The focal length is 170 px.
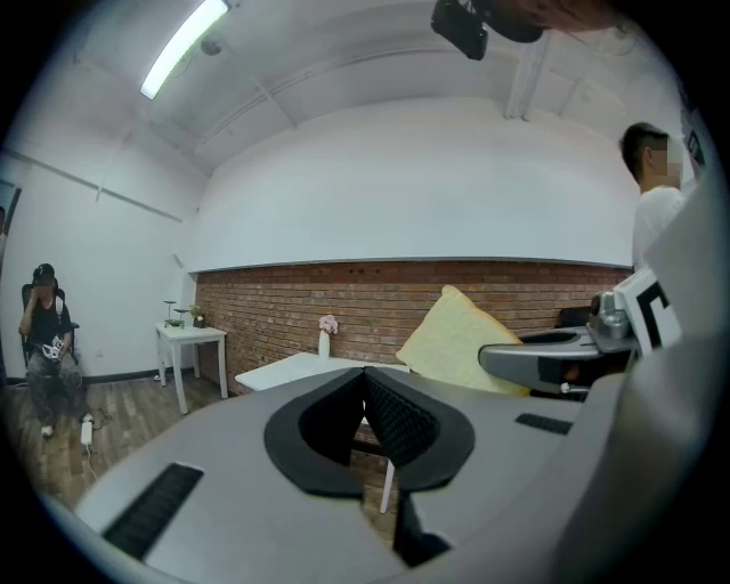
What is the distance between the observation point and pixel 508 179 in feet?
2.753

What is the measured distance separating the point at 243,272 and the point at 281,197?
2.746ft

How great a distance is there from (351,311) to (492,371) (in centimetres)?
108.3

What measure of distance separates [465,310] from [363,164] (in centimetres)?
135.2

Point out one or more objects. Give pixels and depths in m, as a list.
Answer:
- bread [453, 341]: 0.162 m

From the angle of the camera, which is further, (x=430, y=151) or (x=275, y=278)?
(x=275, y=278)

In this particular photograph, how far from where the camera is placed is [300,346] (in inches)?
49.78

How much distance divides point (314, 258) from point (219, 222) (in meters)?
1.473

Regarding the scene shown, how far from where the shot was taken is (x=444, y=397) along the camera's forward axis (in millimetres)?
68

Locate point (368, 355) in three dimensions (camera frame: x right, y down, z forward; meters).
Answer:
(0.032, 0.451, 1.116)

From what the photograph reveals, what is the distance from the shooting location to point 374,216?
1058mm

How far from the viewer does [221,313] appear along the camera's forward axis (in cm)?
158.7

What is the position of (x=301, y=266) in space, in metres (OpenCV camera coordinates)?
(-0.507, -0.183, 1.340)

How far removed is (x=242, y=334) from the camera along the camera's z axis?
1460mm

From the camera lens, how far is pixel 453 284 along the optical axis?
1031 mm

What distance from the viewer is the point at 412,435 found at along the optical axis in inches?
2.47

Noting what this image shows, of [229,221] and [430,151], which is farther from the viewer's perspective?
[229,221]

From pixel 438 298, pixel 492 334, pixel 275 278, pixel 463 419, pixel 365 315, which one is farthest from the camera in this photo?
pixel 275 278
